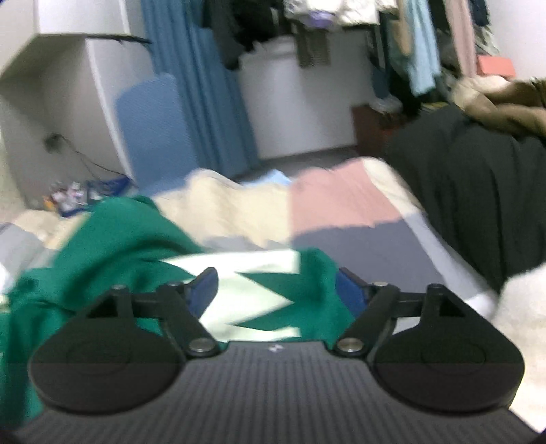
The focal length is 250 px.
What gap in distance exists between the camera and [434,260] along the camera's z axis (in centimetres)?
26.9

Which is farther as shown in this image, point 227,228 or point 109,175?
point 109,175

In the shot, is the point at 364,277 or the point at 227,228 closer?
the point at 364,277

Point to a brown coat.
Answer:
[505,102]

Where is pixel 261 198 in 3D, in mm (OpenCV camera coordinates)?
(-28, -27, 462)

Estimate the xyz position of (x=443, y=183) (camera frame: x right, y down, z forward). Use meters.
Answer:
(0.232, -0.041, 0.297)

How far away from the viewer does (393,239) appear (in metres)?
0.317

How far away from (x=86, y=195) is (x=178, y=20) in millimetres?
1376

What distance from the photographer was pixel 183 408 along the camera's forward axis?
0.035m

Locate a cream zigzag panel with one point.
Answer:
(253, 290)

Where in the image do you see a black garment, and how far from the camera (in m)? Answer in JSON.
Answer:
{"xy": [478, 191], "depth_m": 0.234}

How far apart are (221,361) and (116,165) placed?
4.523 ft

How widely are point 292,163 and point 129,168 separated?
1276 millimetres

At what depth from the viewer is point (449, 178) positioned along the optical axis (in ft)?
0.937

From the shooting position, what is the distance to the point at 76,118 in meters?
0.950

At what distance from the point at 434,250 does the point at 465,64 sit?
3.798 feet

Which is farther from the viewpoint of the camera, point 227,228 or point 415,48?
point 415,48

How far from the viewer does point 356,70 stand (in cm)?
172.1

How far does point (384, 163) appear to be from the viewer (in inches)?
18.19

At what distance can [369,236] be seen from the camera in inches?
13.11
